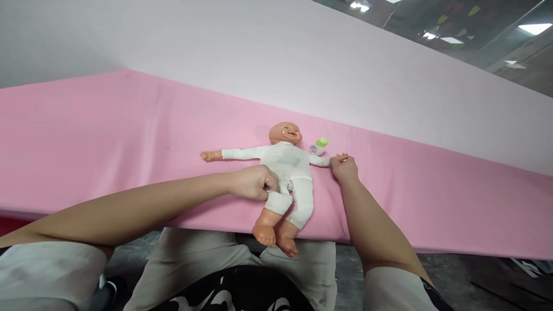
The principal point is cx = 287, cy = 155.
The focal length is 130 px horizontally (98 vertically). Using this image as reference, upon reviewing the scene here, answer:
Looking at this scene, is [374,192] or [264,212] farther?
[374,192]

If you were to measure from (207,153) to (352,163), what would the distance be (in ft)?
1.500

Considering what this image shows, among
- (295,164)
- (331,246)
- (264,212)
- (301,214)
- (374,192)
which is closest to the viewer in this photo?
(264,212)

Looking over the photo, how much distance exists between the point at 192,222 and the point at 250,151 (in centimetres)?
26.7

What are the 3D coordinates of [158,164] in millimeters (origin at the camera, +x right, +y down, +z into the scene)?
(-347, 31, 362)

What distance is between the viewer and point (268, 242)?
0.222 metres

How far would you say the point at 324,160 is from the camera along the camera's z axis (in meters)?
0.492

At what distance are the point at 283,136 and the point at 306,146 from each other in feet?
0.593

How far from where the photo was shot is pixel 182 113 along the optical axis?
521 millimetres

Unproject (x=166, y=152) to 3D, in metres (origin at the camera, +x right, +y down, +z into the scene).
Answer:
(-0.352, -0.016, 0.393)

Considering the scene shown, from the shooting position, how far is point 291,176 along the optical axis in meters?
0.367

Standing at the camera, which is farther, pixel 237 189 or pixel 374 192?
pixel 374 192

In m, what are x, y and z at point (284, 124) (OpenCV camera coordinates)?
(-0.009, -0.148, 0.479)

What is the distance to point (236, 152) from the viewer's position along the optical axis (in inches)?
16.25

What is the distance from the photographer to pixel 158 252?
0.341m

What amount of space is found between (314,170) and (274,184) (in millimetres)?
230

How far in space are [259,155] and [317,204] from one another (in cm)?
25.9

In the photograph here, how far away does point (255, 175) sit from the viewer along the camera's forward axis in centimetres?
27.2

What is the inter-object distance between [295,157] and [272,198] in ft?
0.600

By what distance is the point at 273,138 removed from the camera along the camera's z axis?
0.472 meters

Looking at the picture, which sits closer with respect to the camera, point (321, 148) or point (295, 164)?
point (295, 164)

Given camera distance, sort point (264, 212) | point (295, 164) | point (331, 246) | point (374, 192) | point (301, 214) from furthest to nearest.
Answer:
point (374, 192)
point (331, 246)
point (295, 164)
point (301, 214)
point (264, 212)

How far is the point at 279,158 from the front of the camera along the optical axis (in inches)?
15.76
